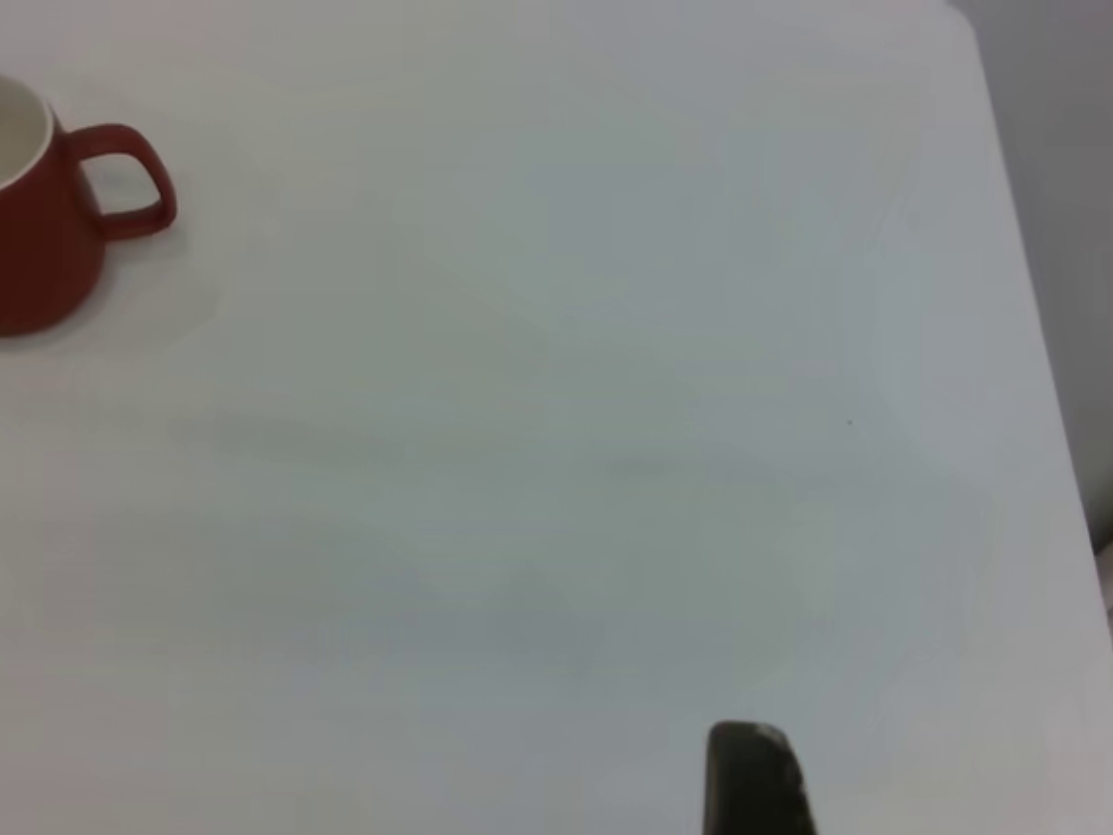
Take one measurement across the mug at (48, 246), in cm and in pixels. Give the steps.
True span ≈ 10.2 cm
Edges: (48, 104), (48, 328)
Apparent span = 328 - 104 = 224 px
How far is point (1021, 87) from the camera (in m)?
0.758
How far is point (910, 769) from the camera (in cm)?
48.2
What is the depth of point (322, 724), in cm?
46.8
